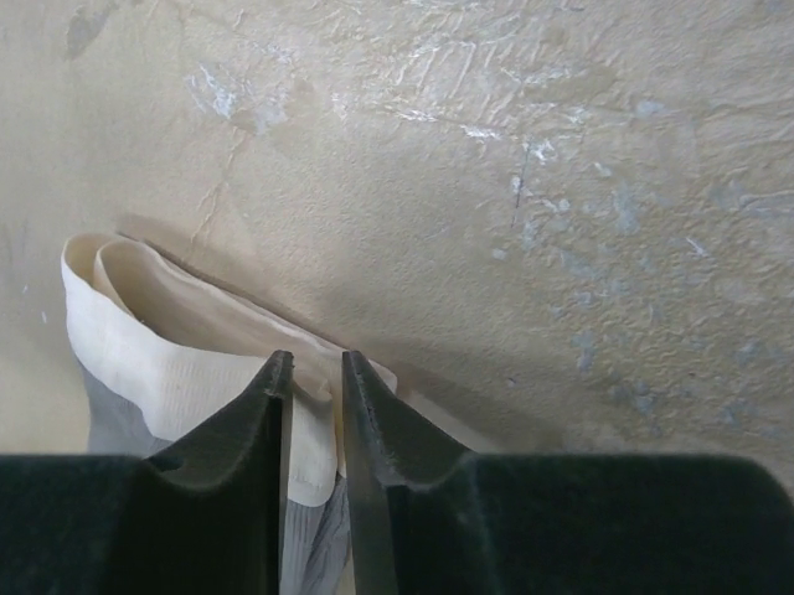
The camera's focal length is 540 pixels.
Q: Compute the distance along the gripper's forward axis from the finger tips to the grey cloth at [120, 436]. Answer in millimetres.
A: 31
Q: How much left-right adjustment before the fingers are lined up with the grey cloth at [120, 436], in millimetres?
A: left by 95
